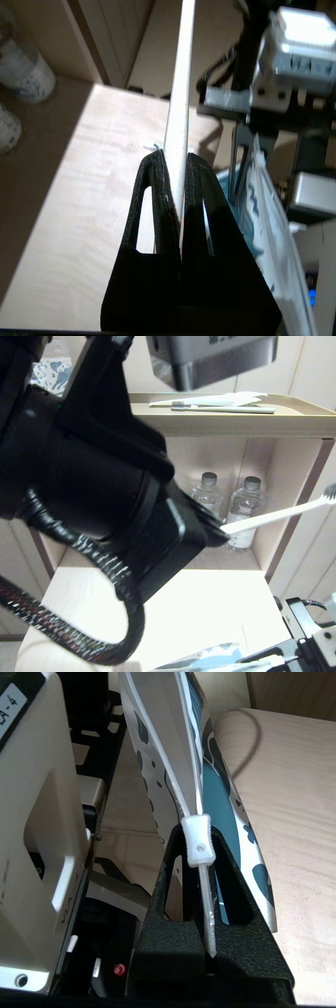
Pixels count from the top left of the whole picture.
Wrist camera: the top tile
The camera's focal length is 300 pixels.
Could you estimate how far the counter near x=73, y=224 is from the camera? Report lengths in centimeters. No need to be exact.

41 centimeters

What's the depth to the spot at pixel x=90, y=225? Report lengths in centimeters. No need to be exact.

41 centimeters

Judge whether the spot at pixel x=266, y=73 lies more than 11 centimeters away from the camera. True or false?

true

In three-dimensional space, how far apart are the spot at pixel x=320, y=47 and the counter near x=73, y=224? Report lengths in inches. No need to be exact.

14 inches

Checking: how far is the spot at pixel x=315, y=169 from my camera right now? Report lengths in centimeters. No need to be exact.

51 centimeters

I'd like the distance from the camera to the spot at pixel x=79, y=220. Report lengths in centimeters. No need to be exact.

41 centimeters

